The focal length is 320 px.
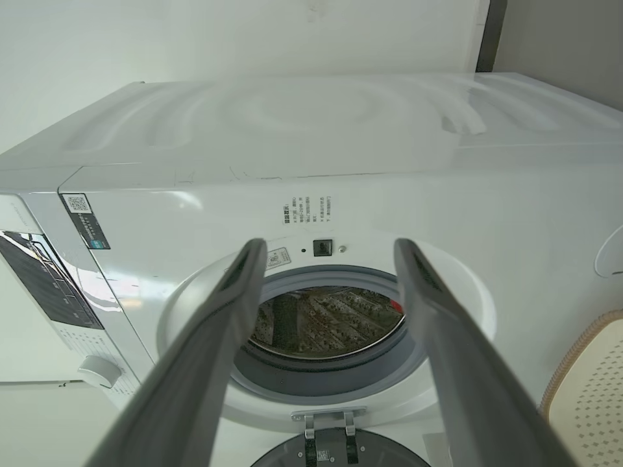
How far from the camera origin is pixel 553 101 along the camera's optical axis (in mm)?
505

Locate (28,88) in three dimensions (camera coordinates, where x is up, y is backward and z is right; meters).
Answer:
(0.361, -0.796, -0.703)

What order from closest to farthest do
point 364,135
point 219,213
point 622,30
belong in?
1. point 219,213
2. point 364,135
3. point 622,30

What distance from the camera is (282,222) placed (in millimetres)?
327

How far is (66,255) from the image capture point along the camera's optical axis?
347 millimetres

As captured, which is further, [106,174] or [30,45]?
[30,45]

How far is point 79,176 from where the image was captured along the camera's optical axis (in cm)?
32.0

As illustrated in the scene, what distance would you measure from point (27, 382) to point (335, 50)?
1.773 m

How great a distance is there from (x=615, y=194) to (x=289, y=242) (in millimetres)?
366

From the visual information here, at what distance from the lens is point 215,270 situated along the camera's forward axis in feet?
1.243

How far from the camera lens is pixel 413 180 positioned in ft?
1.006

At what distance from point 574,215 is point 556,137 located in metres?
0.099

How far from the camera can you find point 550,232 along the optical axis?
13.91 inches

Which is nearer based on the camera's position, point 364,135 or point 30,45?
point 364,135

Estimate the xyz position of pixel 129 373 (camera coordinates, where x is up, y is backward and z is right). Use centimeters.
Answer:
(-20.7, -48.3, -26.9)

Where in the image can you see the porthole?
(328, 324)

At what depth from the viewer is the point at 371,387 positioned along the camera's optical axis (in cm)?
57.7

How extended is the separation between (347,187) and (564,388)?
1.519 feet
